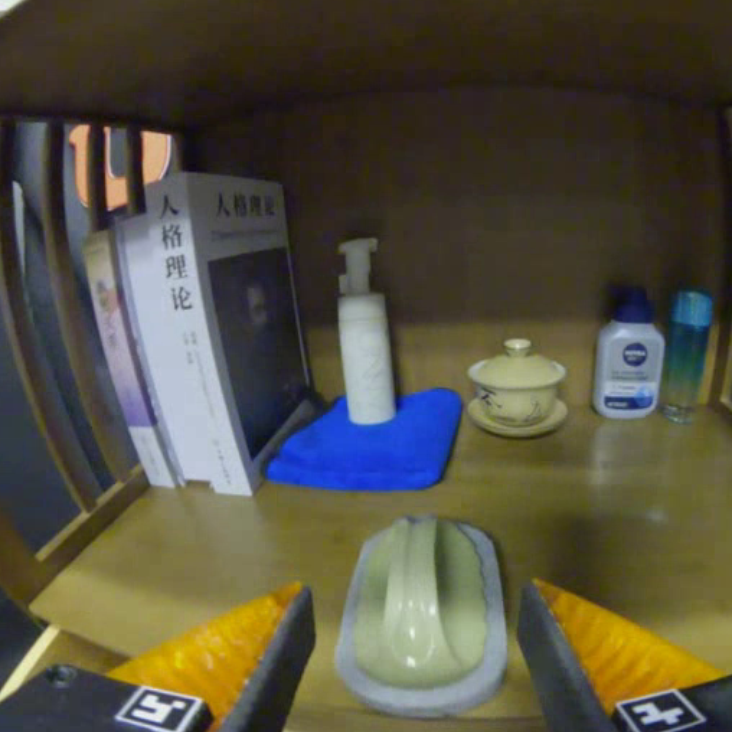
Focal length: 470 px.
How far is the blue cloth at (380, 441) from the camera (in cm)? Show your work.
True size ≈ 14.0 cm
Opposite edges: (281, 447), (455, 437)
Apparent size = √((455 − 281)² + (447 − 437)²) = 174 px
Distance from the camera = focal length × true size / apparent size = 470 × 14.0 / 174 = 37.8 cm
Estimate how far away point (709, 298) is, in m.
0.336
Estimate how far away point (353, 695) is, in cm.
16.5
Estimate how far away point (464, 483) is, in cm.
33.6
